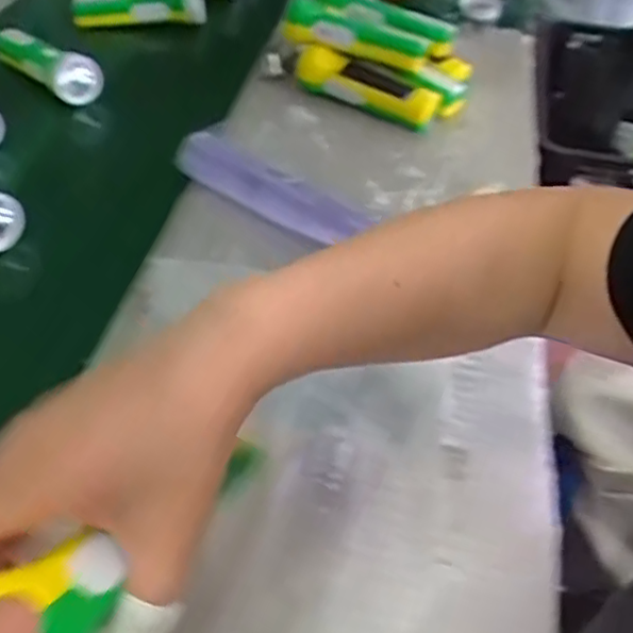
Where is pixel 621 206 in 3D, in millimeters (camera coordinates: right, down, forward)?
(150, -54, 327)

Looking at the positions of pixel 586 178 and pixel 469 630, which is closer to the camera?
pixel 469 630

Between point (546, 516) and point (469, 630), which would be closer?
point (469, 630)

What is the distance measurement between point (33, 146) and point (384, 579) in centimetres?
64.4

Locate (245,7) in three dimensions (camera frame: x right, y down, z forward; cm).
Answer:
(-11.2, -48.7, 105.7)

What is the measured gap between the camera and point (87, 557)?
0.802 ft

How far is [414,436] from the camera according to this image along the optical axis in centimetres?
46.6

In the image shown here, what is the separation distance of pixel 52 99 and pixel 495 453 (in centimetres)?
63.0

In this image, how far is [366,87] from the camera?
725 millimetres

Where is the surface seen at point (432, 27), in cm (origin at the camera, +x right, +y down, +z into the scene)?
(13.1, -32.8, 75.6)

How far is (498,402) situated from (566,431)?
0.897ft

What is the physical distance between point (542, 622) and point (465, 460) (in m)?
0.11

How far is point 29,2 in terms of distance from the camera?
1169mm

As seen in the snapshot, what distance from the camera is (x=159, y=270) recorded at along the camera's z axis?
0.57m

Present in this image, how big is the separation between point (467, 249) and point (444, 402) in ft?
0.64

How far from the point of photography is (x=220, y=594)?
1.268 feet

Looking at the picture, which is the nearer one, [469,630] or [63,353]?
[469,630]

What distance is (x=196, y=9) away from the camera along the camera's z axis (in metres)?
0.90

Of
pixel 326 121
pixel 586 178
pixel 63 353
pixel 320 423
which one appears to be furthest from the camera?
pixel 586 178

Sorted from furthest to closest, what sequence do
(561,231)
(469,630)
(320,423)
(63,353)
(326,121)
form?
(326,121) > (63,353) > (320,423) > (469,630) > (561,231)

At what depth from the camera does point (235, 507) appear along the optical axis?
0.42 m

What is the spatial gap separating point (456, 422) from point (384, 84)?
411mm

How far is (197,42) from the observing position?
90.9cm
